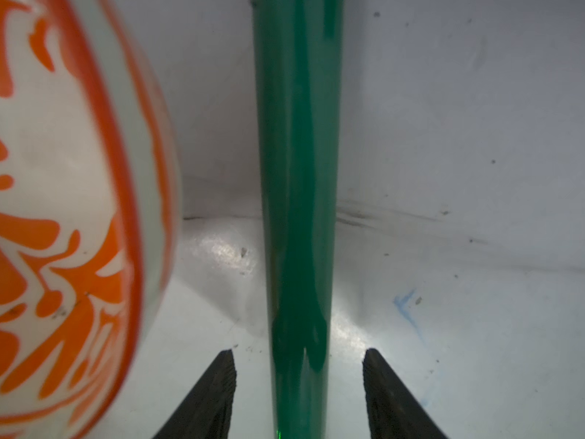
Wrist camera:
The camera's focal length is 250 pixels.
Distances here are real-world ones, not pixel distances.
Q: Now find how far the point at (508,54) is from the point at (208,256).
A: Straight line: 11.7 cm.
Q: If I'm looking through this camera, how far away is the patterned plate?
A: Roughly 8.8 cm.
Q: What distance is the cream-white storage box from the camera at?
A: This image doesn't seem to have a cream-white storage box in it.
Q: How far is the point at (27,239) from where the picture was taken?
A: 9.1 cm.
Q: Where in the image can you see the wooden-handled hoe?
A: I can't answer that: there isn't a wooden-handled hoe in the photo.
